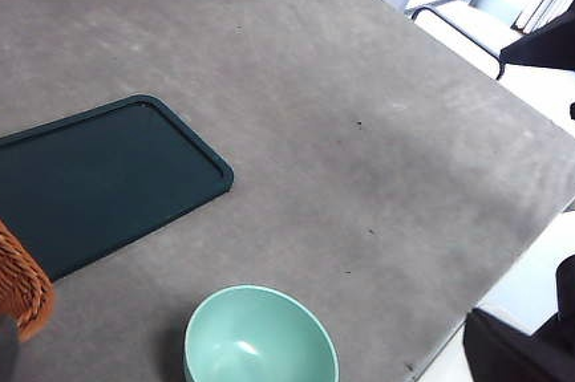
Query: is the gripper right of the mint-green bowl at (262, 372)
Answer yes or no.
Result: No
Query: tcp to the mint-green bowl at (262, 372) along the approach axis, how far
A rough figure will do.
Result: About 0.30 metres, forward only.
